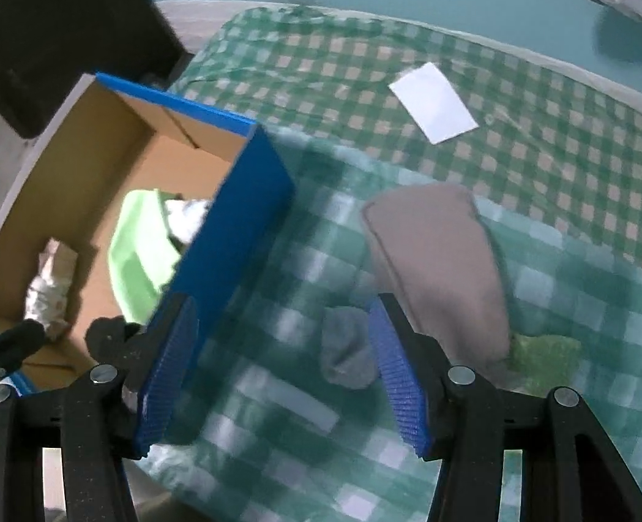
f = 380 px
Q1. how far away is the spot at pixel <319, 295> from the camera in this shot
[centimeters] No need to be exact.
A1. 33 centimeters.

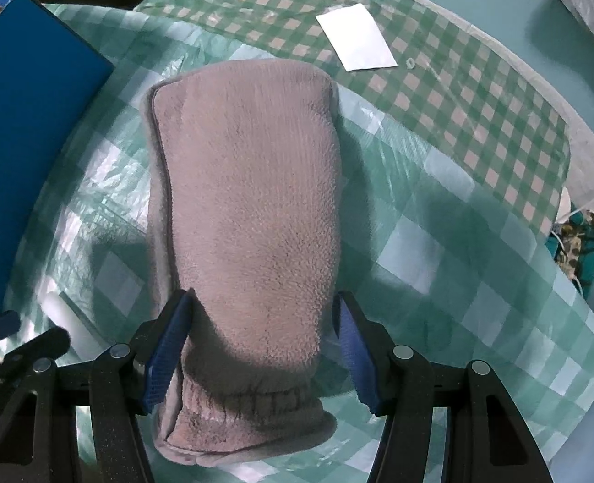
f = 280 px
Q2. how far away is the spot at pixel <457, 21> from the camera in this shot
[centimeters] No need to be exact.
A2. 41 centimeters.

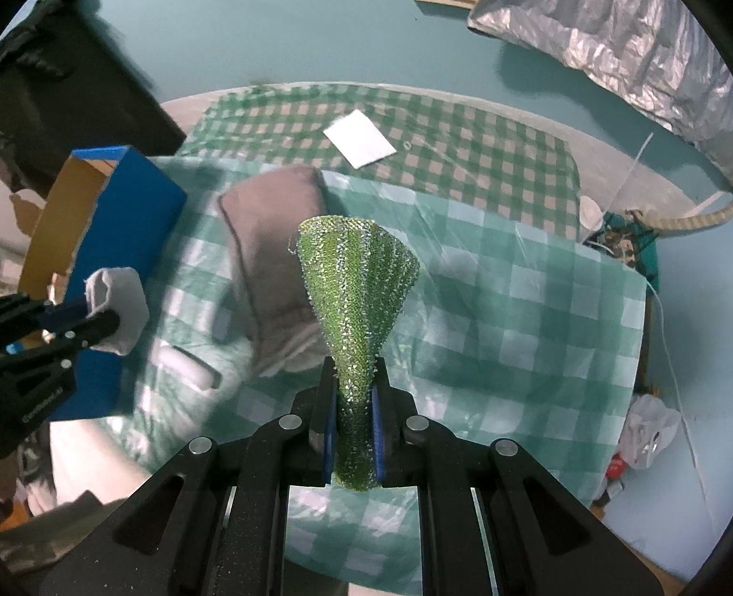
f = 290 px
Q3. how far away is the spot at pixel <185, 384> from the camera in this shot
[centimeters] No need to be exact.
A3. 24 centimeters.

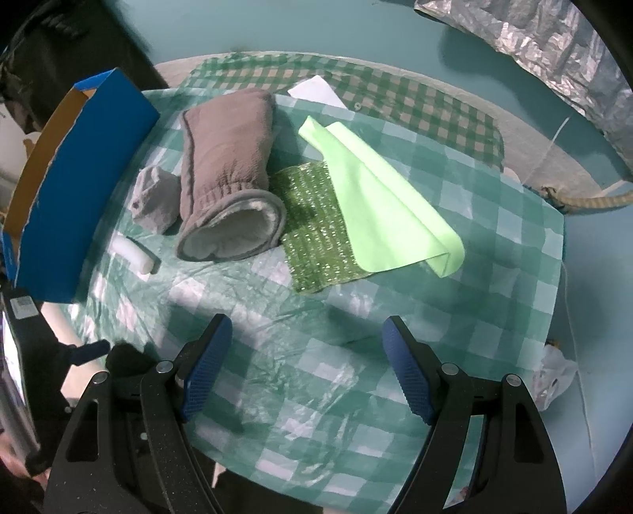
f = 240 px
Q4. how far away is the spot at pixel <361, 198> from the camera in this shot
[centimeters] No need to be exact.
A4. 19 centimeters.

